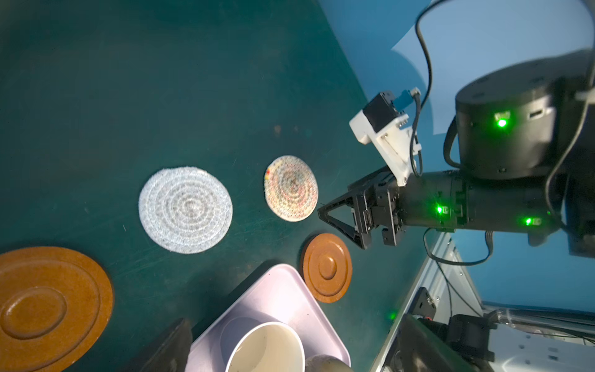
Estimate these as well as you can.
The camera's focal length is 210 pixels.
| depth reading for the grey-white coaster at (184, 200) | 266 millimetres |
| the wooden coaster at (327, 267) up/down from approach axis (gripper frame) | down 172 millimetres |
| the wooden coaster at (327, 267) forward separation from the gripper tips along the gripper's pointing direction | 215 millimetres |
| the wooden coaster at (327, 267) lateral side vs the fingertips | right |
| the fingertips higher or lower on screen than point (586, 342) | higher |
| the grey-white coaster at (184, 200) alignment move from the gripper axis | left 136 millimetres, then down 30 millimetres |
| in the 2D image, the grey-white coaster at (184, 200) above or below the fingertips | above |
